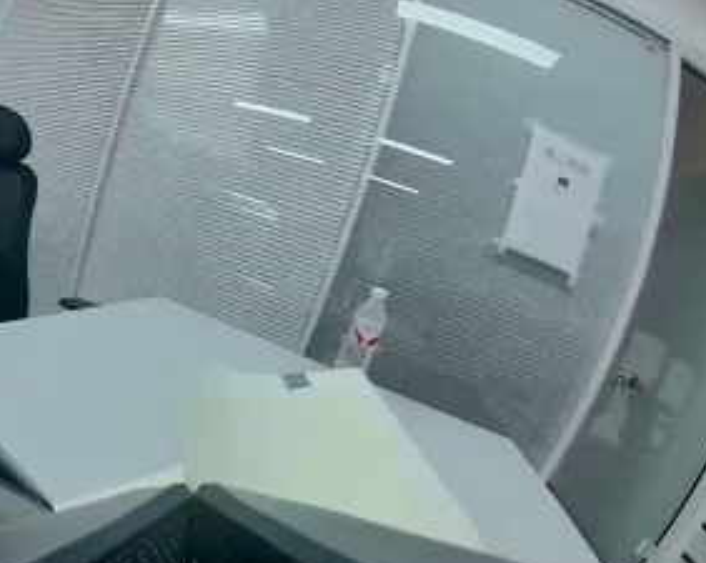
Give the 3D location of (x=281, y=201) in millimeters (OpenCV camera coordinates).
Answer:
(-250, -298, 1377)

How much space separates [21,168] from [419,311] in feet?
4.534

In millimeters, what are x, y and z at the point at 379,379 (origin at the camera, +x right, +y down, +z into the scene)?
(107, 359, 1433)

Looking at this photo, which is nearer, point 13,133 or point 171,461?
point 171,461

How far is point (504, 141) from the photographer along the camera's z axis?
138.7 cm

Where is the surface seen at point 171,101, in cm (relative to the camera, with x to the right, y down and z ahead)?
(-68.7, -76.3, 134.6)

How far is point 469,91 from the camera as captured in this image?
137.7cm

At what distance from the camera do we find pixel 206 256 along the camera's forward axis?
138.3cm

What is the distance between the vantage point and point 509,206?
1398 millimetres

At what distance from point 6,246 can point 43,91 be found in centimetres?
114.5

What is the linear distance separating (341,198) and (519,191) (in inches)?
24.89

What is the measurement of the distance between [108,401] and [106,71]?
1641mm

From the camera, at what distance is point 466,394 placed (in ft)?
4.724

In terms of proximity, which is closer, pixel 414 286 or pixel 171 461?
pixel 171 461

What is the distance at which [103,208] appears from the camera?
1.362 meters

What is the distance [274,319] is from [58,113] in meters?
1.405

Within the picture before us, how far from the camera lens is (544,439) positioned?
4.748ft

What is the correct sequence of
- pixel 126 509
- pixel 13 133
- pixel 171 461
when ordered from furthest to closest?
1. pixel 13 133
2. pixel 171 461
3. pixel 126 509

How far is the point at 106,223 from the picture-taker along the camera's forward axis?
53.82 inches

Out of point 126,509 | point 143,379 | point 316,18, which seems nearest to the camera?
point 126,509

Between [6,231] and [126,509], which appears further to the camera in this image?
[6,231]

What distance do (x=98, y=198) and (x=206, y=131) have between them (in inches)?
22.41

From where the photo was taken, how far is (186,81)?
1.342 m
